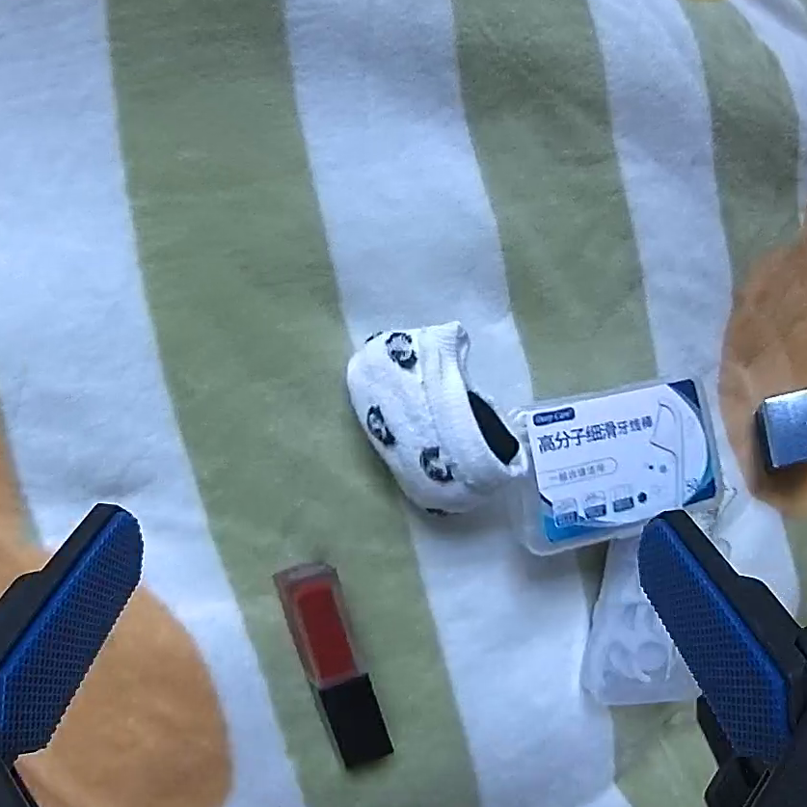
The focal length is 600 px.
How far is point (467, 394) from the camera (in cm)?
20.9
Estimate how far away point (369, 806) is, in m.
0.214
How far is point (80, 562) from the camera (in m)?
0.090
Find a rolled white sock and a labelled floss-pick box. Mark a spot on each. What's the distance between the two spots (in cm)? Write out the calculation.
Rolled white sock: pixel (427, 420), depth ≈ 21.1 cm
Labelled floss-pick box: pixel (620, 466), depth ≈ 22.2 cm
Difference in the image plane ≈ 8.0 cm
Depth difference = 22.2 - 21.1 = 1.1 cm
Total distance = √(difference in the image plane² + depth difference²) = √(8.0² + 1.1²) = 8.1 cm
